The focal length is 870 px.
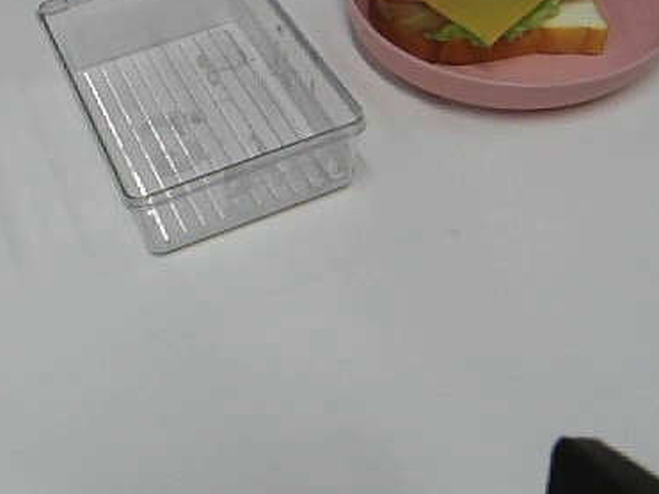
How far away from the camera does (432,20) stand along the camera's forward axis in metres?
0.54

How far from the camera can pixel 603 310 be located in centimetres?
43.9

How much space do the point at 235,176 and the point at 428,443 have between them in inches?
6.38

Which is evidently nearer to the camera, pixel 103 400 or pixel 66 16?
pixel 103 400

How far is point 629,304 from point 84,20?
36.0 centimetres

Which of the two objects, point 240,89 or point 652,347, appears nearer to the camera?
point 652,347

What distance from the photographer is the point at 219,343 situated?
0.43 meters

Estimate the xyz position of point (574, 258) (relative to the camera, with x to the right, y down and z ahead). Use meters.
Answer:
(0.124, 0.006, 0.460)

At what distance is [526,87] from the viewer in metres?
0.51

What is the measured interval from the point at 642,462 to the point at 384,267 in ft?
0.49

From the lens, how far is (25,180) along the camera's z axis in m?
0.50

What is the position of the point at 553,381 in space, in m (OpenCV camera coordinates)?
(0.102, 0.062, 0.413)

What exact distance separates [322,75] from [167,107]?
109 mm

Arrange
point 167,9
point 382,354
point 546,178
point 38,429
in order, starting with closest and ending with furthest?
point 38,429
point 382,354
point 546,178
point 167,9

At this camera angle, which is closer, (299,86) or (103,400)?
(103,400)

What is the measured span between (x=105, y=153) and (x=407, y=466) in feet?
0.73

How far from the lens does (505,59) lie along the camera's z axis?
556 millimetres

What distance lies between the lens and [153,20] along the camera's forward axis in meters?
0.57

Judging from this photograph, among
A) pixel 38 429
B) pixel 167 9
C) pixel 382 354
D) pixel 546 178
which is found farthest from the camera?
pixel 167 9

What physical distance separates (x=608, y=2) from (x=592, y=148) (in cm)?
13.1

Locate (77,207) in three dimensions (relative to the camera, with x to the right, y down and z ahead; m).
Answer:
(-0.143, -0.023, 0.486)

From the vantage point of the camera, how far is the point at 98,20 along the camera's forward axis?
21.71 inches

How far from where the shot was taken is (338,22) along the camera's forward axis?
0.59m
